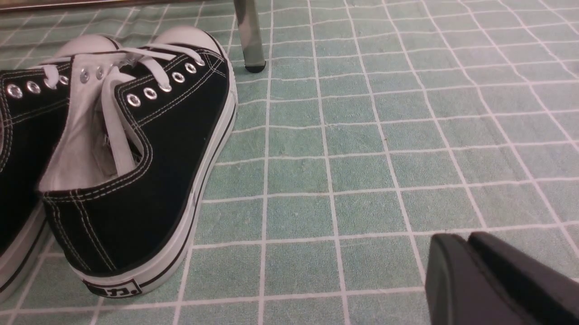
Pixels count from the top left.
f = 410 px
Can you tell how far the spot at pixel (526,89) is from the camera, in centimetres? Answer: 37.4 cm
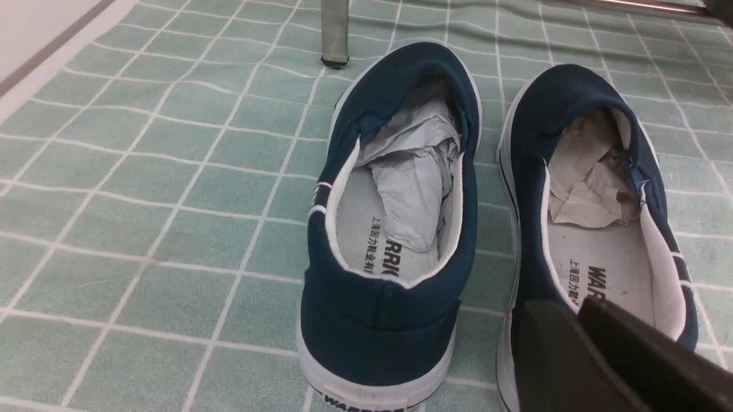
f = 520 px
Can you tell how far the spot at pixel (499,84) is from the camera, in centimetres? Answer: 42.5 cm
